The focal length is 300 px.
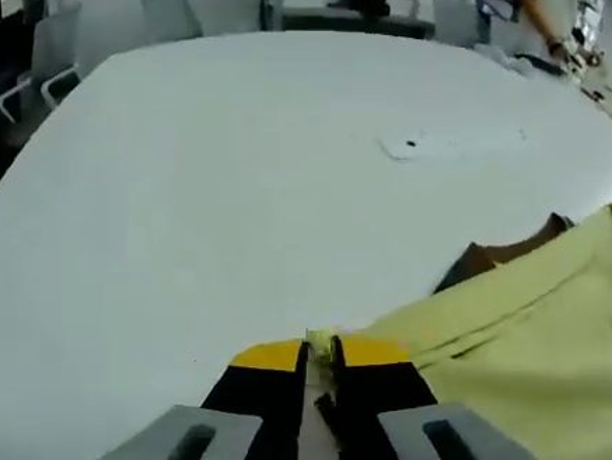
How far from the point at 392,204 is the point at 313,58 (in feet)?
1.278

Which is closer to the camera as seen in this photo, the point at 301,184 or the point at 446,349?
the point at 446,349

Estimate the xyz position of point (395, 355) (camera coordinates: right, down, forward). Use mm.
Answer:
(31, 44, 94)

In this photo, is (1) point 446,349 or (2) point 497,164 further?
(2) point 497,164

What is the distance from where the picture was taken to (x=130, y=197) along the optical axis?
8.25 inches

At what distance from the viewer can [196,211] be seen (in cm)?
20.3

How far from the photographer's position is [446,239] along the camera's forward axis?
0.639 feet

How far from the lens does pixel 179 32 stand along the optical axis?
127.1 centimetres

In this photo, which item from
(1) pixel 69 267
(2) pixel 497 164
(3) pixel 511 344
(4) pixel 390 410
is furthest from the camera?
(2) pixel 497 164

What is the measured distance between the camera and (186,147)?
256 millimetres

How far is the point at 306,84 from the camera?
1.224 ft

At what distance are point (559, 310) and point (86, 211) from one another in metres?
0.358

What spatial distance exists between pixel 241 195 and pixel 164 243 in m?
0.067

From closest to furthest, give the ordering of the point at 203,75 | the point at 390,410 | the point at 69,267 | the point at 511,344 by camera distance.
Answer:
the point at 390,410 < the point at 511,344 < the point at 69,267 < the point at 203,75

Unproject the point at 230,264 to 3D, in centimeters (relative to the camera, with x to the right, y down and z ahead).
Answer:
(-4.6, 2.1, 17.5)

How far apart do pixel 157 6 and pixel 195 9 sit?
720mm

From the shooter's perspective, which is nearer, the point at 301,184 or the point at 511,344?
the point at 511,344

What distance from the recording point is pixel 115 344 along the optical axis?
0.432ft

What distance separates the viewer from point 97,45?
1.399m

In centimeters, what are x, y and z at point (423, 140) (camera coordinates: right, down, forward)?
(12.4, -9.2, 28.6)

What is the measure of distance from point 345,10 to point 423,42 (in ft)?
3.627

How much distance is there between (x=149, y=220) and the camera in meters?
0.194

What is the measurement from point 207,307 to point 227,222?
0.064 metres
